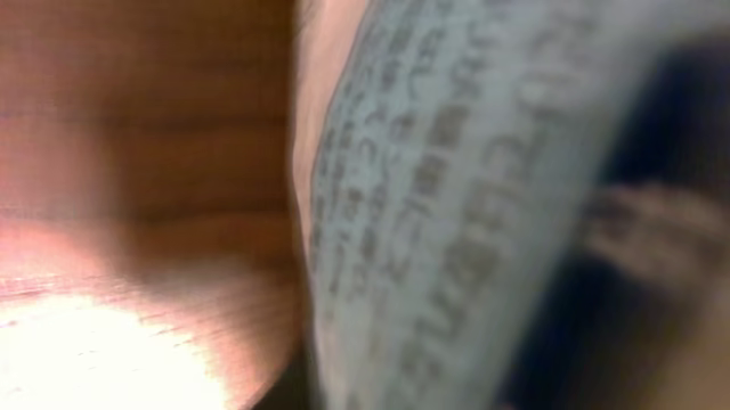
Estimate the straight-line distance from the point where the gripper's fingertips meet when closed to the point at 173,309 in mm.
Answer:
59

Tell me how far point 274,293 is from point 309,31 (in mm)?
87

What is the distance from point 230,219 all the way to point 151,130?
1.33 inches

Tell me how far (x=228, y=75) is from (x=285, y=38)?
2.2 cm

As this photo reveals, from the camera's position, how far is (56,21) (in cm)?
8.9

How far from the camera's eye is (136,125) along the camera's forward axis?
100 mm

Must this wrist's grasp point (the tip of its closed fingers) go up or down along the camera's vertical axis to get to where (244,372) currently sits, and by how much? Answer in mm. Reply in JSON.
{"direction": "down", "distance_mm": 23}

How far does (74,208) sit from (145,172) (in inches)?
0.76

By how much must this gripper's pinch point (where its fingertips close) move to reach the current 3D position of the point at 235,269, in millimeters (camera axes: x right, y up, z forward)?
(-40, 14, 24)

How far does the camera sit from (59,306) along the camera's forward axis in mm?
98

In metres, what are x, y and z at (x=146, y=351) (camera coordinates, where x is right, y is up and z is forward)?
(-0.064, -0.044, 0.110)

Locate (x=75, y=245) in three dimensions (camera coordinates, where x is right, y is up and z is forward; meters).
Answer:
(-0.076, -0.011, 0.098)

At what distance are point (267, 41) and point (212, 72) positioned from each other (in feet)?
0.06

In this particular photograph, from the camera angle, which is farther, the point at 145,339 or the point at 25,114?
the point at 145,339

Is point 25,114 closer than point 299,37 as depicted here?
Yes

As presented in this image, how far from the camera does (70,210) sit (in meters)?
0.10

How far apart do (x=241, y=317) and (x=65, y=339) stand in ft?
0.15

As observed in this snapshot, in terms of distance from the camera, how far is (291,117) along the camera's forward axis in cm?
12.0

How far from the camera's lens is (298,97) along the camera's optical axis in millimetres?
120

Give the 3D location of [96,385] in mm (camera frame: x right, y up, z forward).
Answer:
(-76, -52, 105)

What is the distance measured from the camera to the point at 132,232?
0.340 ft

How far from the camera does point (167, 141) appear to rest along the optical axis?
104 mm

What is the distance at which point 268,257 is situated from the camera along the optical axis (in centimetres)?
12.4
